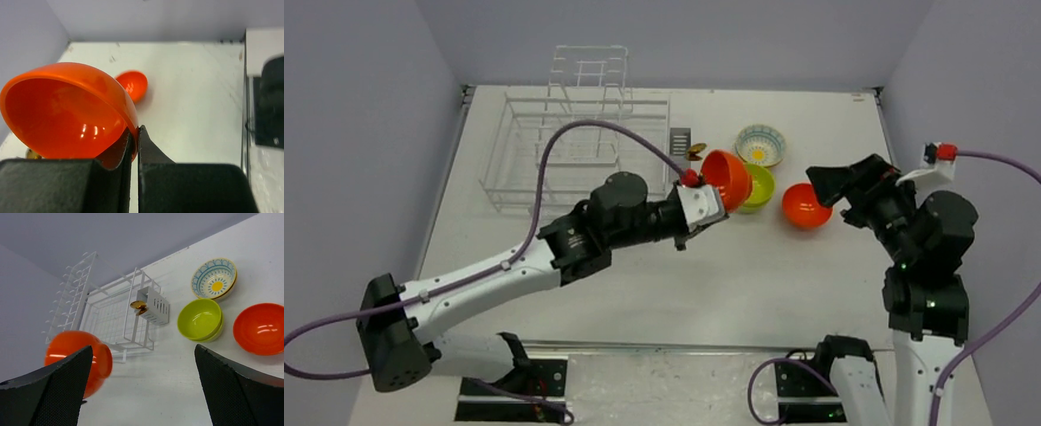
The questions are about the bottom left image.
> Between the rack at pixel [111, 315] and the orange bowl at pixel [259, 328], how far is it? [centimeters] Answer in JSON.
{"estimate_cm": 60.2}
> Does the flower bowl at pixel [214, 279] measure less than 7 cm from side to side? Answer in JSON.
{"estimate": false}
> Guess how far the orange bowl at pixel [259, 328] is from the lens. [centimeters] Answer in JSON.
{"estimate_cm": 38.3}
